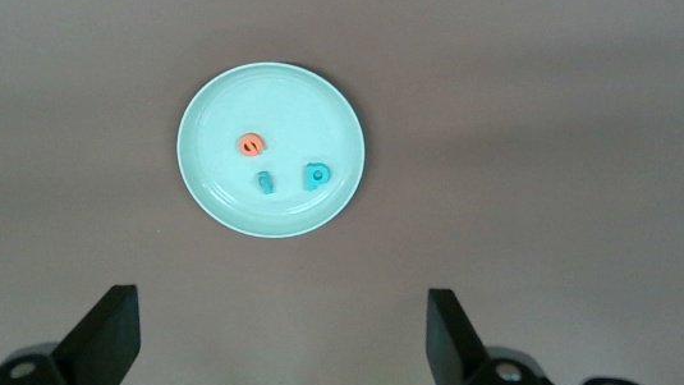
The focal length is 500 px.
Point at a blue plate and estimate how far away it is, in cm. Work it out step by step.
Position in the image: (284, 191)
Edge pixels: (177, 150), (363, 150)
Size in pixels = 363 - 177 = 186 px
True size ≈ 19.9 cm
Depth = focal length × true size / size in pixels = 500 × 19.9 / 186 = 53.5 cm
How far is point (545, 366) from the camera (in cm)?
63.1
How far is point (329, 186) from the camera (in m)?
0.55
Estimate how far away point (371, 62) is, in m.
0.52
